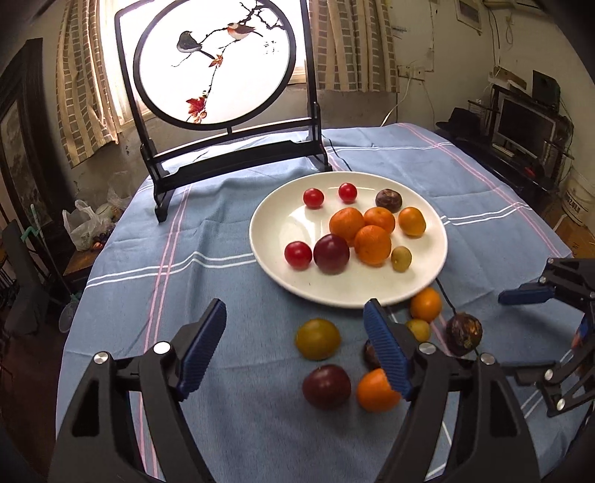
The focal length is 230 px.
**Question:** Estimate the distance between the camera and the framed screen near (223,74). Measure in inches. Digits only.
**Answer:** 12.2

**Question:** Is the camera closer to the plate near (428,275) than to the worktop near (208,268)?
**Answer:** yes

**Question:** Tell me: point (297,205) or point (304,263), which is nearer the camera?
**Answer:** point (304,263)

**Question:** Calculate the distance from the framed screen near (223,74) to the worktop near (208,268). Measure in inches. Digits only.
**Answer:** 13.1

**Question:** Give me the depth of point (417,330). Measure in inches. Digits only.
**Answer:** 7.0

